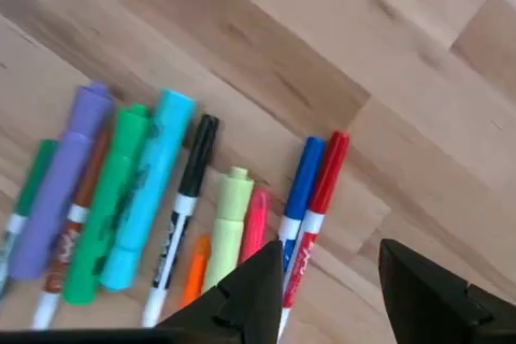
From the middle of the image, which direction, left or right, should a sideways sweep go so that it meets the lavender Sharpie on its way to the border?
left

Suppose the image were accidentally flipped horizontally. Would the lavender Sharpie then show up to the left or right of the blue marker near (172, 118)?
right

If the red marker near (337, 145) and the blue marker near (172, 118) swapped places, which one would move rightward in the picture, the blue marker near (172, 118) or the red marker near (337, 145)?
the blue marker

